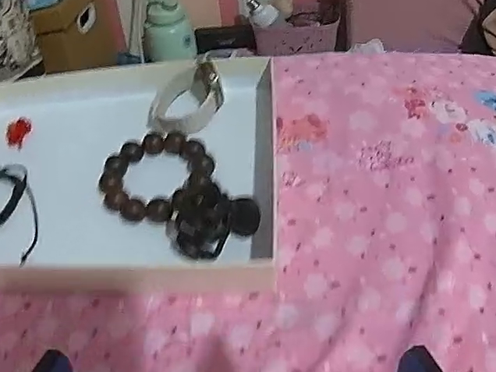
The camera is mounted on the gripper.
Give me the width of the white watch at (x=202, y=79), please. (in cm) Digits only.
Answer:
7.3
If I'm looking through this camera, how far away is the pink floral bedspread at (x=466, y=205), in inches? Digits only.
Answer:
12.7
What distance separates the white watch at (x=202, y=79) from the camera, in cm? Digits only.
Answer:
44.5
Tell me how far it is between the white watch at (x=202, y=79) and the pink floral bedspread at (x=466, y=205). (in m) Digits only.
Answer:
0.265
